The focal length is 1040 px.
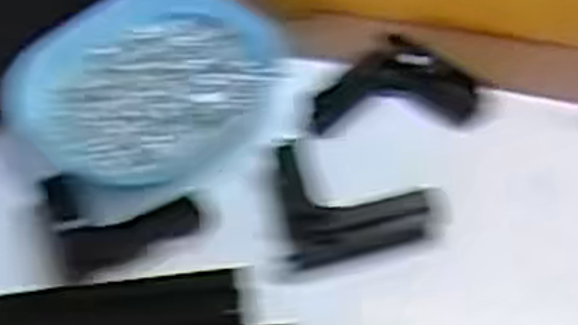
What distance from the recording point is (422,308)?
1.494 feet

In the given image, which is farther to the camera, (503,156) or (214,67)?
(214,67)

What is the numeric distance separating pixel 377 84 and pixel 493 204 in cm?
11.2

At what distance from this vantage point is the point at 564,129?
49.7 centimetres

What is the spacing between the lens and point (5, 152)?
0.566m

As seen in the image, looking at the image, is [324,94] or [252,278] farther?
[324,94]

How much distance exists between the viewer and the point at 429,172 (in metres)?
0.504

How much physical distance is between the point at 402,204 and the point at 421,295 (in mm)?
53

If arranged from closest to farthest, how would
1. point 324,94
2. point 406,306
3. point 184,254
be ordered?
point 406,306
point 184,254
point 324,94

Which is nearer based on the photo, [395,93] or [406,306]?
[406,306]

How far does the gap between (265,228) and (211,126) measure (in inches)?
3.09

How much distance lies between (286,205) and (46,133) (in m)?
0.143

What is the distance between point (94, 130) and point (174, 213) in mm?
73

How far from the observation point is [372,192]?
505 mm

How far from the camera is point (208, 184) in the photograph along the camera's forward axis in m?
0.531

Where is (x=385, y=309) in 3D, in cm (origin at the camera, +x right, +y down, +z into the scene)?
(4.3, 6.6, 46.0)

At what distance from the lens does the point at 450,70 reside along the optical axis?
548 millimetres

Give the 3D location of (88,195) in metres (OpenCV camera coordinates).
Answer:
(-0.101, 0.017, 0.539)

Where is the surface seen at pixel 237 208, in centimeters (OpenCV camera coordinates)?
(-2.5, 2.3, 51.7)

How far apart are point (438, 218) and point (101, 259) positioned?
0.538 ft

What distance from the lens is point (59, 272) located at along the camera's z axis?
0.510 metres

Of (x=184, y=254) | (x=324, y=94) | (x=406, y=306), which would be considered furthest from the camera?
(x=324, y=94)

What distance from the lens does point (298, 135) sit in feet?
1.783
